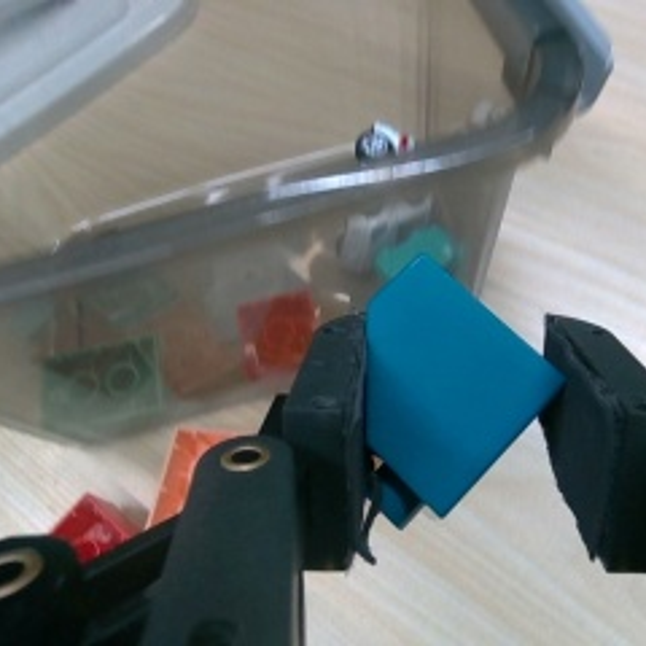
Tell me how wide the blue block at [461, 383] is.
Answer: 0.029 meters
What's the z-distance of the blue block at [461, 383] from the camera?
Answer: 0.091 meters
